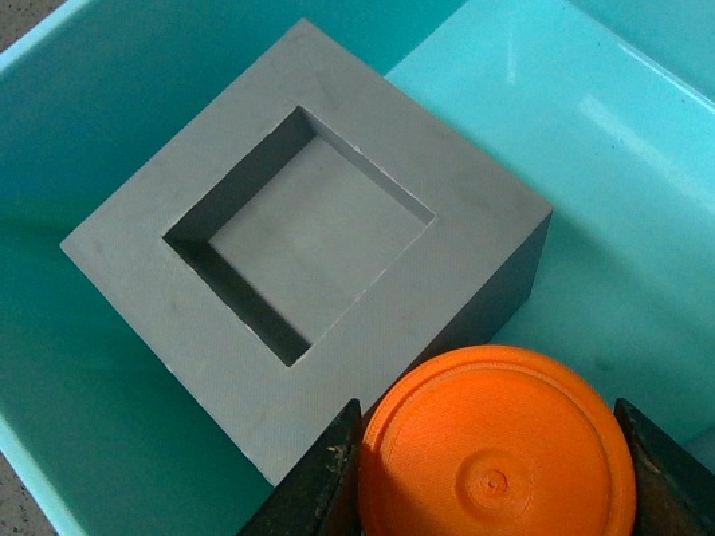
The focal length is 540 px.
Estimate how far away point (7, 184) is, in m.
0.146
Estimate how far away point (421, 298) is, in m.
0.121
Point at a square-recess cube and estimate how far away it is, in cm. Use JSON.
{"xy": [317, 240], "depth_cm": 14.3}
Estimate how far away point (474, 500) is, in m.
0.085
